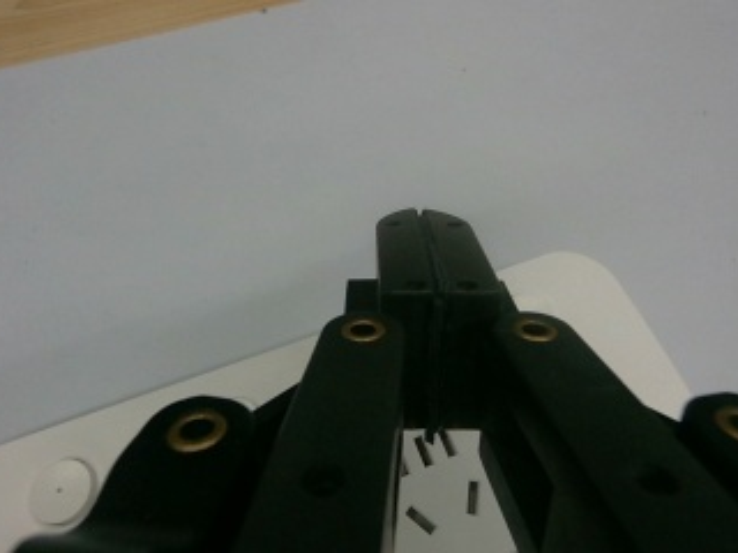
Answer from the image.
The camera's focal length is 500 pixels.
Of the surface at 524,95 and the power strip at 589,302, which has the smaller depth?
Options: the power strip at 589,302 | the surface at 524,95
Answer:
the power strip at 589,302
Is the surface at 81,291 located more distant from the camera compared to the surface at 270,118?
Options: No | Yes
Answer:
No
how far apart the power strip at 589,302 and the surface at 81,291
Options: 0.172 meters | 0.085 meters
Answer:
0.172 meters
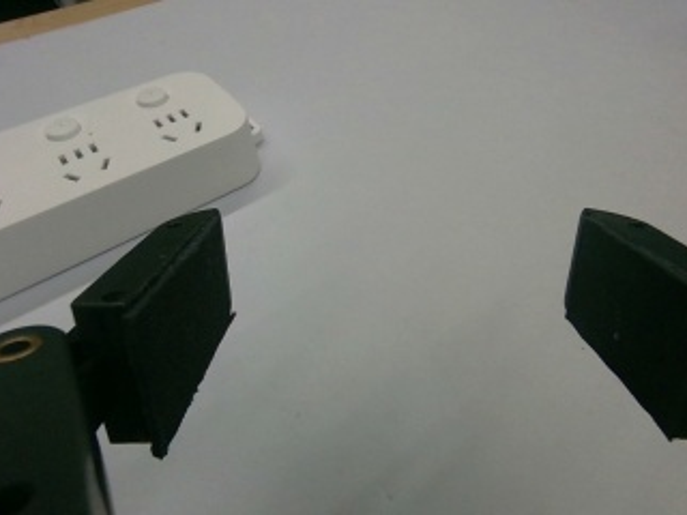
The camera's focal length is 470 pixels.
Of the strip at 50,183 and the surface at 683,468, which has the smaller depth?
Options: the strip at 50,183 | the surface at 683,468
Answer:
the surface at 683,468
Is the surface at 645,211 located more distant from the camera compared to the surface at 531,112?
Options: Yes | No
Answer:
No
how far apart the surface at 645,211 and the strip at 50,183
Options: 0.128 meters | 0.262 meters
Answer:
0.262 meters
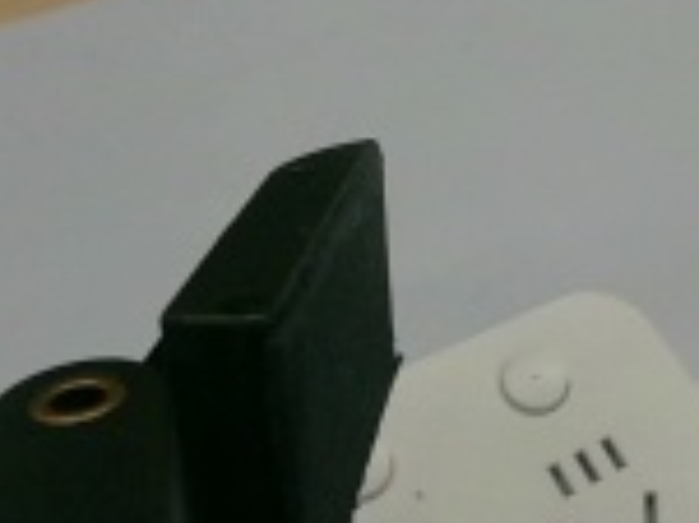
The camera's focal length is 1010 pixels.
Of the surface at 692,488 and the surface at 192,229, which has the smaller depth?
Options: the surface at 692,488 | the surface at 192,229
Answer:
the surface at 692,488
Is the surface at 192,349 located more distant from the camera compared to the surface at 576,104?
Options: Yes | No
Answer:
No
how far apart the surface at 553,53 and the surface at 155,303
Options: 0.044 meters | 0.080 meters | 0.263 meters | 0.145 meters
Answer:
0.145 meters
